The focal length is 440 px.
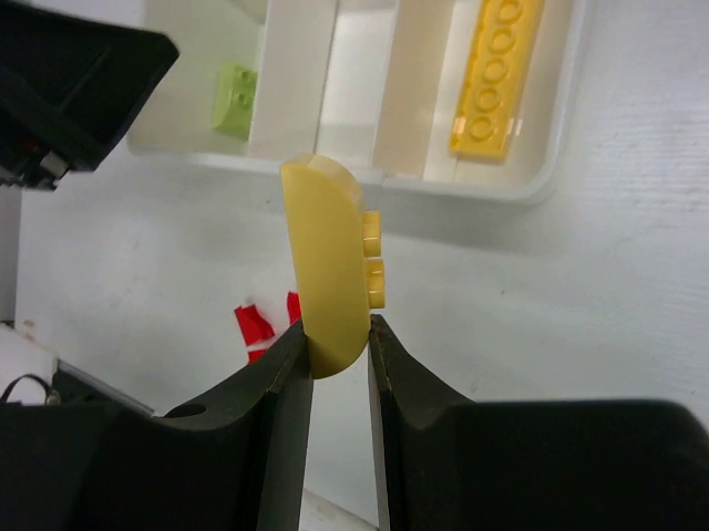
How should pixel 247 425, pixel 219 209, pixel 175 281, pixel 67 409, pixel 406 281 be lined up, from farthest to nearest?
pixel 175 281 > pixel 219 209 > pixel 406 281 > pixel 247 425 > pixel 67 409

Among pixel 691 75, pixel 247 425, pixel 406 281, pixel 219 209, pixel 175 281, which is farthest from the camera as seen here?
pixel 175 281

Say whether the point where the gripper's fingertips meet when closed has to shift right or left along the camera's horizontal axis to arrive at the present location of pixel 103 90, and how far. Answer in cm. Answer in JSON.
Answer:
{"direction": "left", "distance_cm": 10.8}

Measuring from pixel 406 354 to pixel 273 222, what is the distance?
0.257 meters

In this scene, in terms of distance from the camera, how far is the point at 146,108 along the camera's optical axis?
0.950ft

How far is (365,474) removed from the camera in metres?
0.302

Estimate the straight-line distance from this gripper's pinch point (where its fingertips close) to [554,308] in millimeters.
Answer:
143

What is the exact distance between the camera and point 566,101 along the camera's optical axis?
15.0 cm

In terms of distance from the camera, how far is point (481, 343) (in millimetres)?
258

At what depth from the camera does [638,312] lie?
0.709 feet

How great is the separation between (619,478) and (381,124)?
208 mm

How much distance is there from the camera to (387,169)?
0.233 m

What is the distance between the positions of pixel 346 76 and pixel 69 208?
40.7 cm

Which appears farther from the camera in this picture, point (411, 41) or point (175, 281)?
point (175, 281)

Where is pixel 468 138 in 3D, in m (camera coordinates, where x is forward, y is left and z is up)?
(0.247, -0.063, 0.073)

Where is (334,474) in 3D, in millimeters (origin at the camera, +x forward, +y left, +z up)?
(316, 16, -149)

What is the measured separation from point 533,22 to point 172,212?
0.334 metres

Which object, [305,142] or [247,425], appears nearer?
[247,425]

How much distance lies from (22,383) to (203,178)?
423 mm

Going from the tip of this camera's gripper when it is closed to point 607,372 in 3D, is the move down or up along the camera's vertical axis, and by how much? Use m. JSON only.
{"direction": "down", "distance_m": 0.034}

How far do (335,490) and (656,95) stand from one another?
0.312m

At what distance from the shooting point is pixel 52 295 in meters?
0.546

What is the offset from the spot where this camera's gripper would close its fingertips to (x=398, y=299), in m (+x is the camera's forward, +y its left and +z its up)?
(0.138, -0.032, -0.001)

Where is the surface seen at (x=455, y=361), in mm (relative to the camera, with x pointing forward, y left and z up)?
(267, -60, -56)

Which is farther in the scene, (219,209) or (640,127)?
(219,209)

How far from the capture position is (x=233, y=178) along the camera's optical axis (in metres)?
0.368

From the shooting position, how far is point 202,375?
0.392m
